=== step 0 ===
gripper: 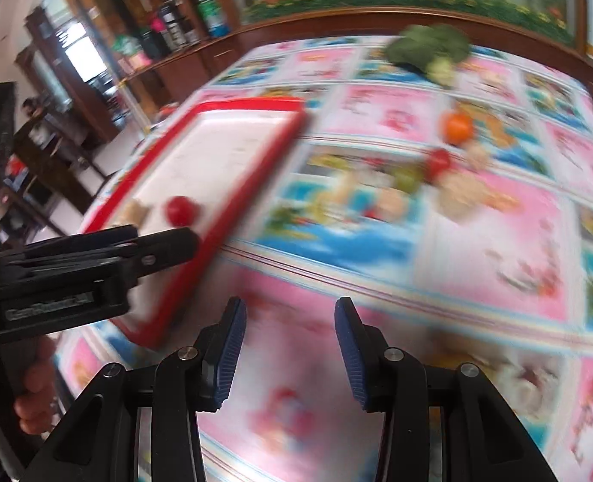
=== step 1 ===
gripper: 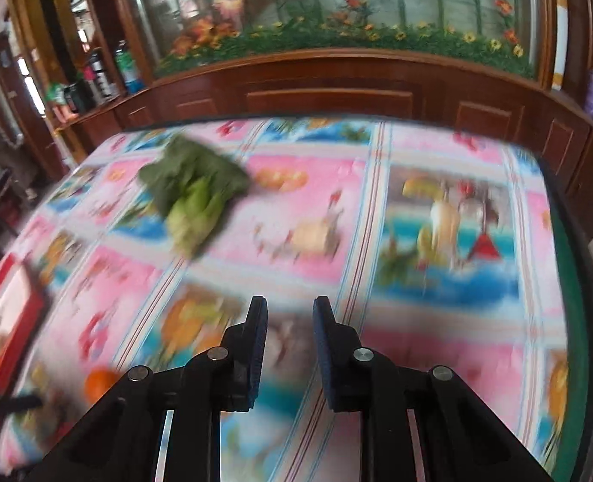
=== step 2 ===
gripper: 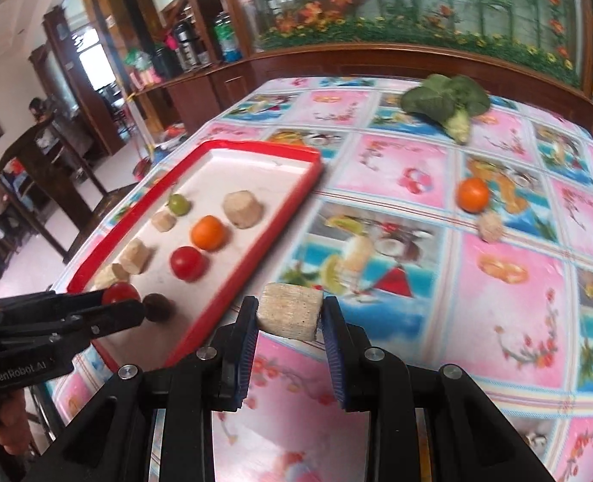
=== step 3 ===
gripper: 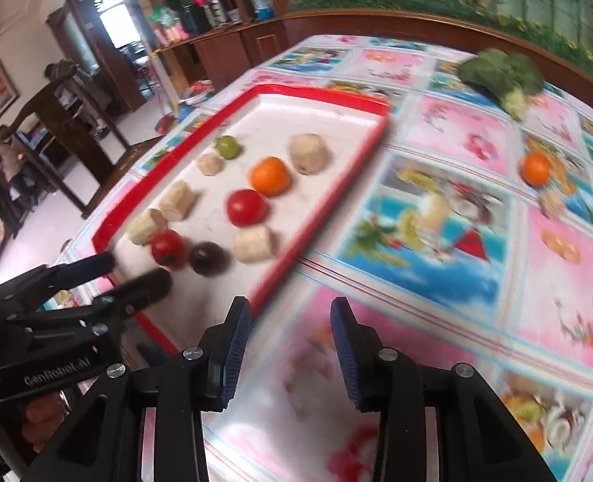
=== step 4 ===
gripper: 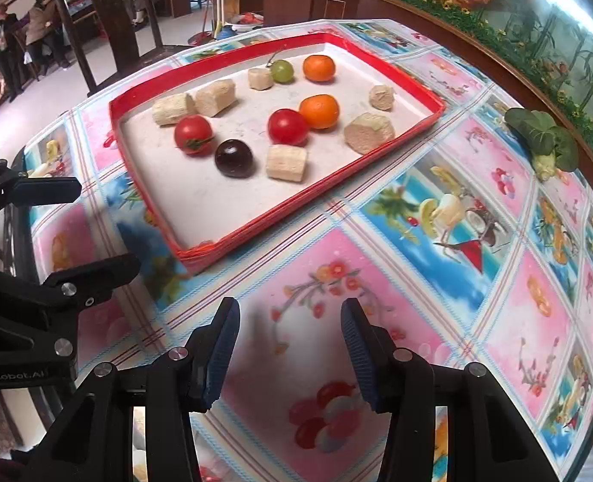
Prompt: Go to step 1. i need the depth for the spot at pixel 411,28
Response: approximately 63.1 centimeters

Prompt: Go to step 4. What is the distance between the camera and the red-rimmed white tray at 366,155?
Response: approximately 16.7 centimeters

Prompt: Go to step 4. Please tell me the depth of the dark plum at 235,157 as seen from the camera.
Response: approximately 16.4 centimeters

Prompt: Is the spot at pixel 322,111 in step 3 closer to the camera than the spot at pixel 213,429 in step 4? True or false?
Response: false

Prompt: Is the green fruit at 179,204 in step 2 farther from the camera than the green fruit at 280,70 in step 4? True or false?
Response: true

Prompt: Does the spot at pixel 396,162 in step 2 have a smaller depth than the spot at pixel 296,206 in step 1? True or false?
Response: false

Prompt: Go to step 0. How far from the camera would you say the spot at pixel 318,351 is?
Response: approximately 15.3 centimeters

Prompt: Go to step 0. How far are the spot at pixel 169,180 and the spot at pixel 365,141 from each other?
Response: approximately 23.6 centimeters

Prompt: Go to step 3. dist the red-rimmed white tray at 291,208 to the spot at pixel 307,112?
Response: approximately 15.5 centimeters

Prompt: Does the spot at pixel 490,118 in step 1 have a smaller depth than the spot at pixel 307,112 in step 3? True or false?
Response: false

